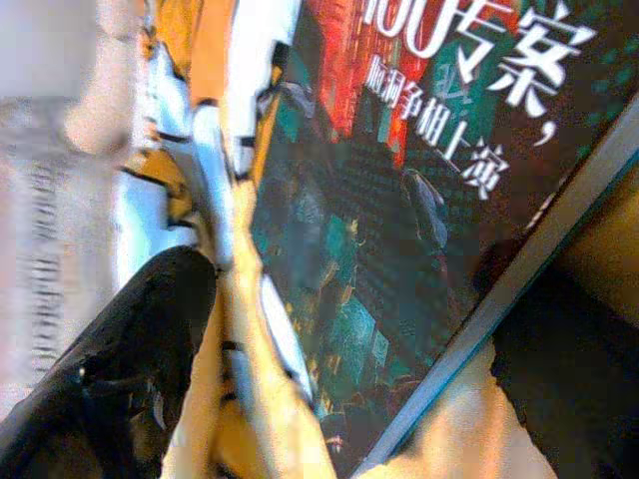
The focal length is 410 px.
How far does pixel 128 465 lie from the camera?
0.199ft

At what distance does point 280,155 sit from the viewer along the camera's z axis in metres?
0.177

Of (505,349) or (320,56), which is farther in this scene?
(320,56)

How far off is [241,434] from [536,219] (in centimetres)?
25.5

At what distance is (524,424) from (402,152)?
0.062 meters

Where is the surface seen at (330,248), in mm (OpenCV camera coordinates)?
(3, 4, 131)

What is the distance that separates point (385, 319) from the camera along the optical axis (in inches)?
4.13

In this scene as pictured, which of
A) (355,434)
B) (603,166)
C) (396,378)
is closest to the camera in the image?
(603,166)

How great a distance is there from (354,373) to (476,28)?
9.6 cm

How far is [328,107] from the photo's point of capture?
131 mm

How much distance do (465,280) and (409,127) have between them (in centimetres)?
3.7

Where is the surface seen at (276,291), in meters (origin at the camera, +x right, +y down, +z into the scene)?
(-0.021, 0.026, 0.192)

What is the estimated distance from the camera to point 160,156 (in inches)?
14.61

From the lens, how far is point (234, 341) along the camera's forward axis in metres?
0.264

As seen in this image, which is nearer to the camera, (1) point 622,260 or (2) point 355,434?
(1) point 622,260

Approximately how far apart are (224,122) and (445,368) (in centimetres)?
21.8

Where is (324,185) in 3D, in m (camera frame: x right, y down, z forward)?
(0.001, -0.017, 0.135)

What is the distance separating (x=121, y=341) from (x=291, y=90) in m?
0.123

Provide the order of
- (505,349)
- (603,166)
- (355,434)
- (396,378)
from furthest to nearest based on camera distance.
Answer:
1. (355,434)
2. (396,378)
3. (505,349)
4. (603,166)

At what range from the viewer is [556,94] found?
0.063m

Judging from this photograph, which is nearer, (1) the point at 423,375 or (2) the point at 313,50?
(1) the point at 423,375

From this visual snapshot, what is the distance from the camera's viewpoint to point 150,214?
0.308 metres

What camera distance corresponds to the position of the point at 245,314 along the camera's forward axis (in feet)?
0.801
